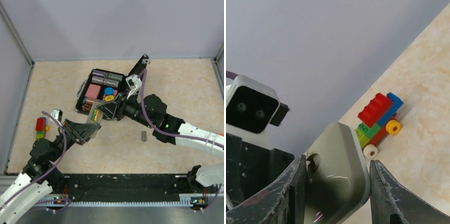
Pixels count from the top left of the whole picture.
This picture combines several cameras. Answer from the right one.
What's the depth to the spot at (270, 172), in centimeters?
~24.3 cm
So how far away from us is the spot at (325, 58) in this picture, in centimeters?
~68.9 cm
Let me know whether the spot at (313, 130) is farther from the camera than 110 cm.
No
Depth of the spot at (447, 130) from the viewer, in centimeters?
~49.4 cm
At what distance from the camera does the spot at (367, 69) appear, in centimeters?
~74.7 cm
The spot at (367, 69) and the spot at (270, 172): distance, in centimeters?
~54.3 cm
